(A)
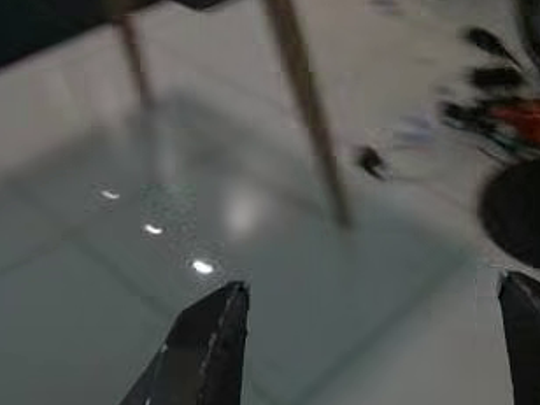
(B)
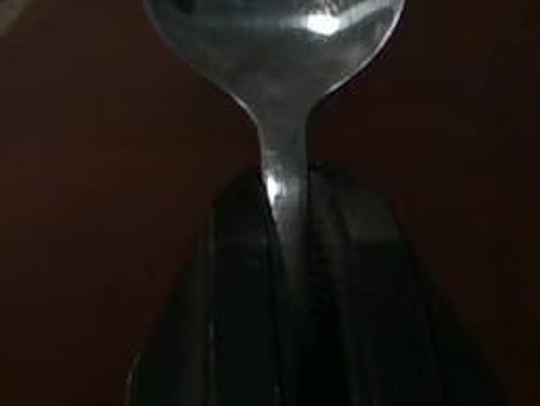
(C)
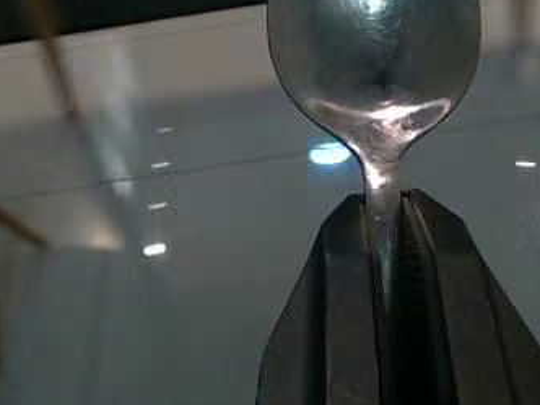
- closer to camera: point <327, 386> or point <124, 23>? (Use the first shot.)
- Point <327, 386>.
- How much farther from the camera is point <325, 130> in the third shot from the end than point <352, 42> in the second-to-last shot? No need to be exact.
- 103 centimeters.
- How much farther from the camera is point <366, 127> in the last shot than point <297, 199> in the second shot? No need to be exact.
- 2 centimeters.
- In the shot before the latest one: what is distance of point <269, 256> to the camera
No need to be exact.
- 9 centimeters.
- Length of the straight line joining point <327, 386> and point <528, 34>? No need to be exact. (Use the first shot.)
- 59 centimeters.
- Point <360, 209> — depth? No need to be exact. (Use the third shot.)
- 10 centimeters.
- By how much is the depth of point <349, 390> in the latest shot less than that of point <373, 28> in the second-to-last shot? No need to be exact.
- 5 centimeters.
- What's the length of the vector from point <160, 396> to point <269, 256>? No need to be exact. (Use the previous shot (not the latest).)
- 2 centimeters.
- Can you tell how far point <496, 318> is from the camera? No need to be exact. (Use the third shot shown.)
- 8 centimeters.
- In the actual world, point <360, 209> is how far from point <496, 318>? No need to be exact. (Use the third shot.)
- 3 centimeters.
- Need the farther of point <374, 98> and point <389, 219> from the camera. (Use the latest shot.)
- Point <374, 98>.
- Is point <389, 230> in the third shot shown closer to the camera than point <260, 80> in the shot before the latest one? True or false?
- True.
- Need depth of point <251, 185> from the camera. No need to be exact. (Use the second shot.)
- 10 centimeters.
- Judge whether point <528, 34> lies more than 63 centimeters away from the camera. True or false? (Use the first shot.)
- True.
